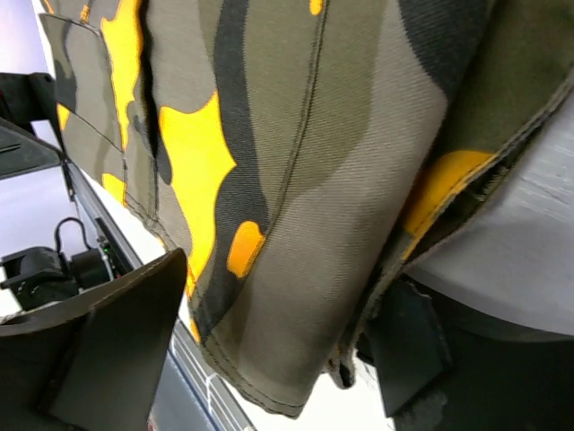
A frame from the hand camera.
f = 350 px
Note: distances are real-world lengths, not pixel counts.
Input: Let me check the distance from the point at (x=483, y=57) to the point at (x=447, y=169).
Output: 24 mm
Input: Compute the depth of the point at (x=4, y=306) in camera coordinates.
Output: 485 mm
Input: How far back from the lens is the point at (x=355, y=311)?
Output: 105 mm
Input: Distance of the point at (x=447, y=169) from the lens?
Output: 81 mm
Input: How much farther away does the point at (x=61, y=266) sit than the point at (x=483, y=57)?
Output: 464 mm
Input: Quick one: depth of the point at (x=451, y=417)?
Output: 74 mm
